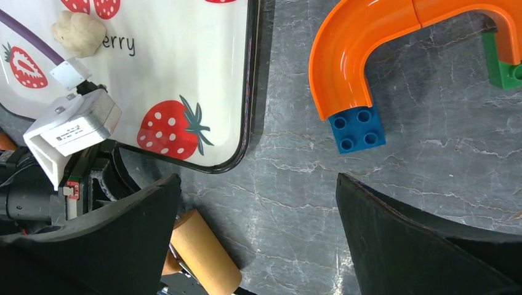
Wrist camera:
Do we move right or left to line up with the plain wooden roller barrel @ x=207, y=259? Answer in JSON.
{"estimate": "left"}
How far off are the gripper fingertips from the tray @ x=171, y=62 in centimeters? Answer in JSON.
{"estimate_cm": 14.8}
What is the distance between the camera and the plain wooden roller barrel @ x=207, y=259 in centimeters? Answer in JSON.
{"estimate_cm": 27.2}
